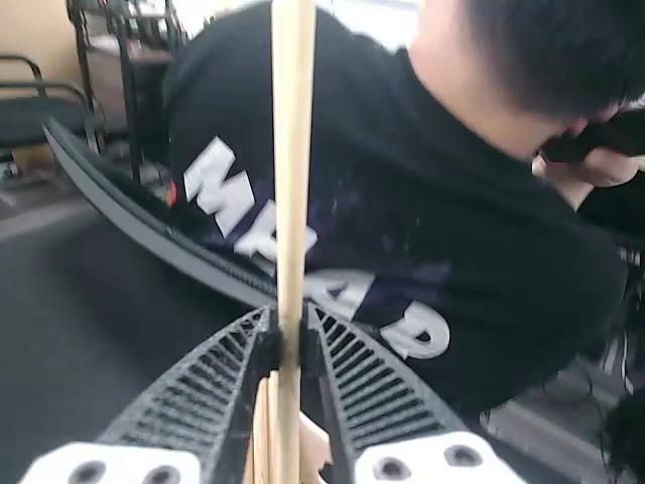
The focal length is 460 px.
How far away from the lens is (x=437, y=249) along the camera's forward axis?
13.47 inches

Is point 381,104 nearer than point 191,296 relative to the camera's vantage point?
Yes

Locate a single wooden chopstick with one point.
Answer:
(293, 151)

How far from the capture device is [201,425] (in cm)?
8.4

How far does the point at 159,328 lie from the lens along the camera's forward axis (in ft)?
1.367

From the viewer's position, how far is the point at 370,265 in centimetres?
35.6

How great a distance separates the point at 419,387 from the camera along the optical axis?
93mm

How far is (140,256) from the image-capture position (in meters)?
0.493

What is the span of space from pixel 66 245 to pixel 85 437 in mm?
238

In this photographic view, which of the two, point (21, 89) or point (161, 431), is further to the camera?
point (21, 89)

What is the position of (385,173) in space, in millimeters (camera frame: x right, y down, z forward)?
(50, -45, 333)

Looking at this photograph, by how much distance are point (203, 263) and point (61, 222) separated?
0.865ft

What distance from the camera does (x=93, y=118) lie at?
4.804 ft

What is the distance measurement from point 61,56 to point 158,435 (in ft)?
6.169

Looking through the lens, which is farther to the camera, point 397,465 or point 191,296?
point 191,296

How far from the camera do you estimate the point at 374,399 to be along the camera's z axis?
0.093 metres

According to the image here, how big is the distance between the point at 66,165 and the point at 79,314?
13.5 centimetres

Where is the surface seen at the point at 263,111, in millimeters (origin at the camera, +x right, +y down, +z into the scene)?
(-41, -95, 350)
